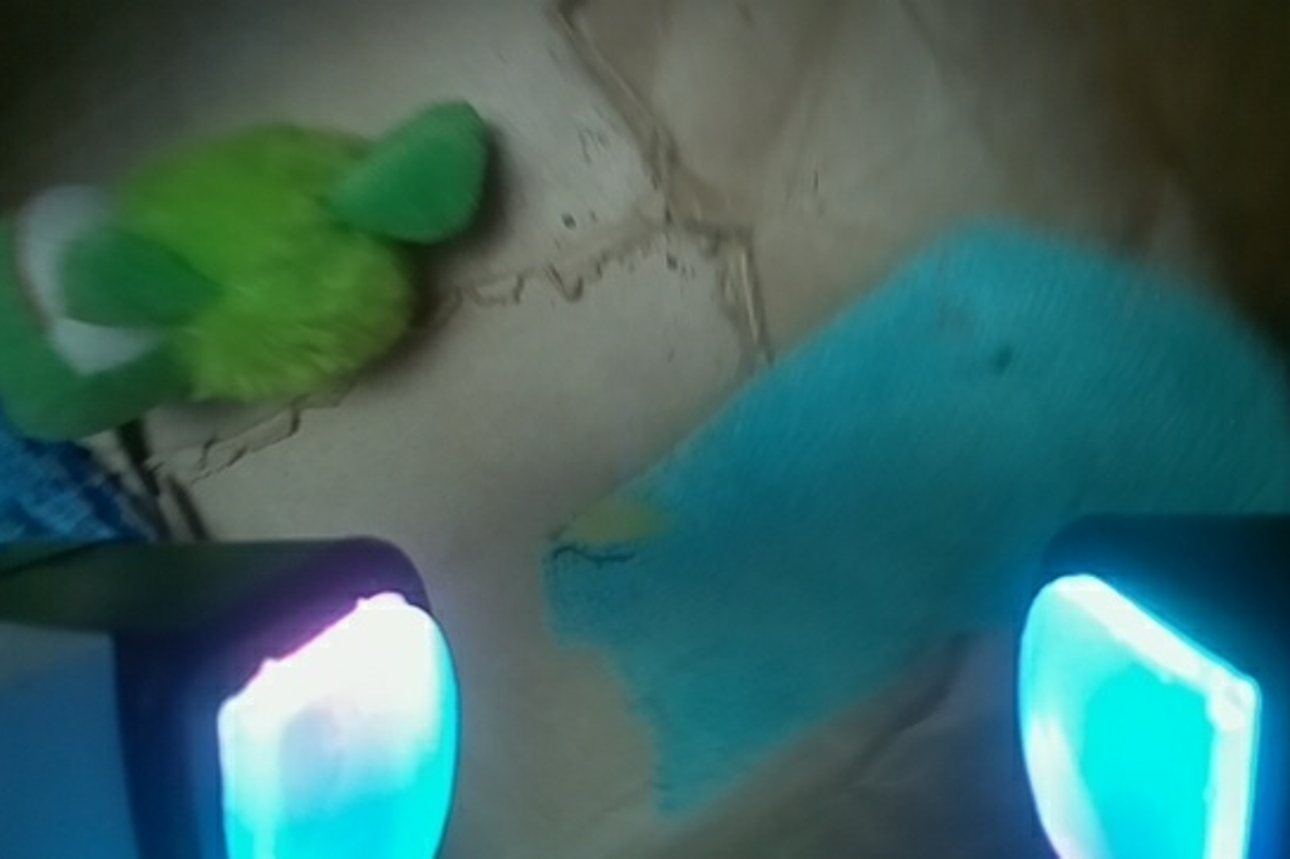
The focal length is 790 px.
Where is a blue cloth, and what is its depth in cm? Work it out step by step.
Pixel: (866, 513)
Edges: (833, 323), (979, 624)
Span in the image = √((979 − 833)² + (624 − 323)²) = 335 px
Physical span ≈ 6.3 cm
Distance = focal length × physical span / span in the image = 790 × 6.3 / 335 = 14.9 cm
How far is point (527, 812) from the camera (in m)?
0.14
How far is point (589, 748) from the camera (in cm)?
14.1
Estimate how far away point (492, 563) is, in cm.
14.3
